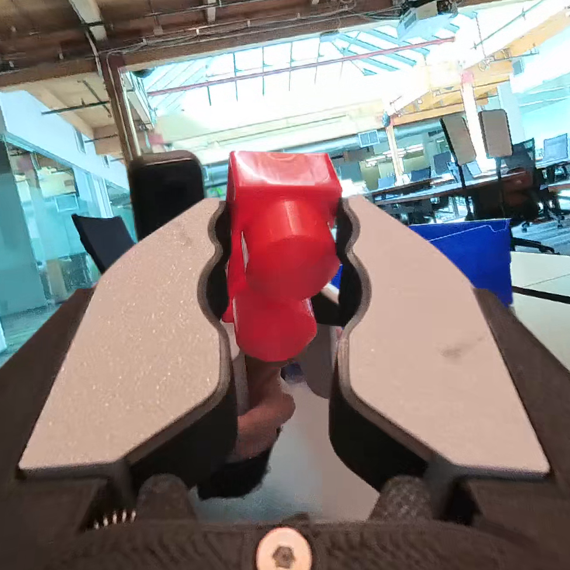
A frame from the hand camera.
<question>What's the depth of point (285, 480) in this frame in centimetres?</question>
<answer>around 32.0cm</answer>
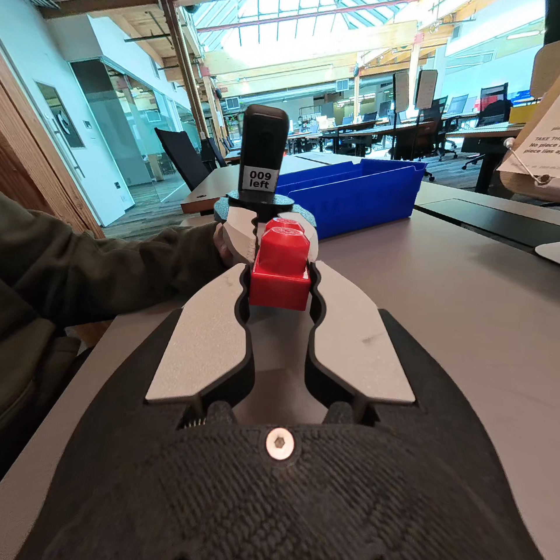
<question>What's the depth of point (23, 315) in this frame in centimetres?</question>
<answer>around 28.3cm</answer>
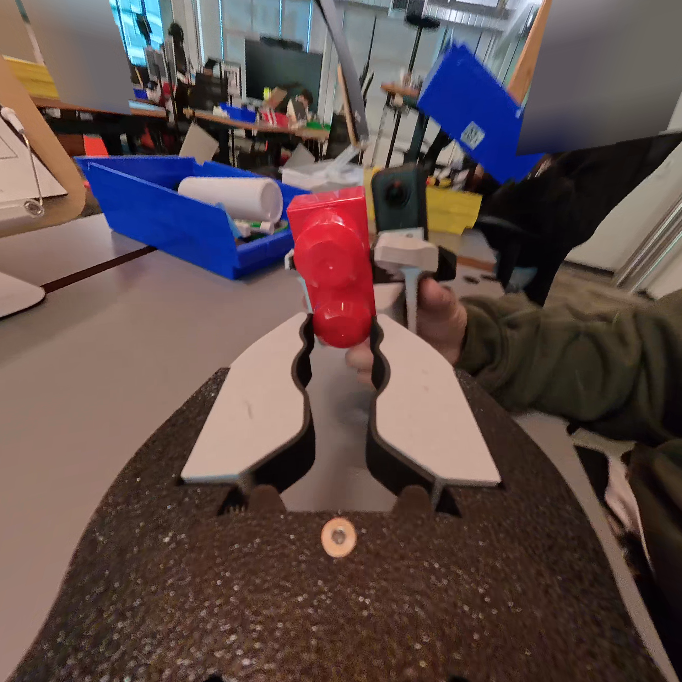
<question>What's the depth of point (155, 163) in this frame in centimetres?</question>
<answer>around 51.0cm</answer>
